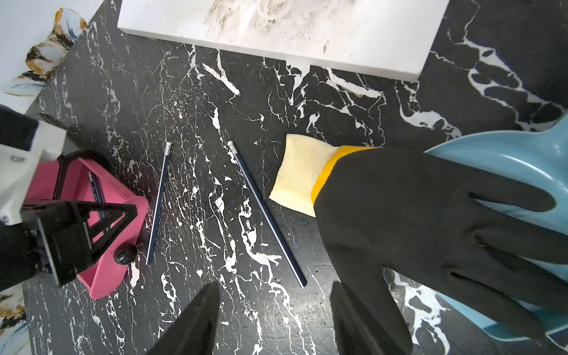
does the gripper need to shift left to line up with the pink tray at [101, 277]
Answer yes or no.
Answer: Yes
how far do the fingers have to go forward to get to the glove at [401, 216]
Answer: 7.4 centimetres
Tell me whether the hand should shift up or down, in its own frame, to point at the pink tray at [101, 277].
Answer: Down
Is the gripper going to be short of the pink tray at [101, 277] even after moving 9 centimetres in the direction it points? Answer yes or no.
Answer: Yes
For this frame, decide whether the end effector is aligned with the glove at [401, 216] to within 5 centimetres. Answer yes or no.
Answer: No
